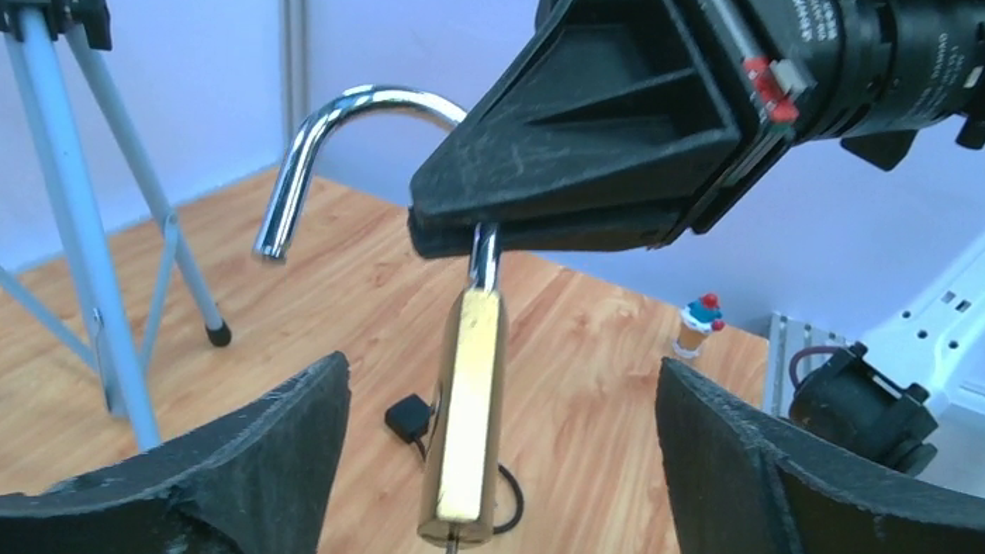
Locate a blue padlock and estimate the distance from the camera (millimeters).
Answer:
I don't see any blue padlock in this image.
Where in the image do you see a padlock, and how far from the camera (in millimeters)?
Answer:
<466, 407>, 123 millimetres
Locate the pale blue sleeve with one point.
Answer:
I don't see a pale blue sleeve.
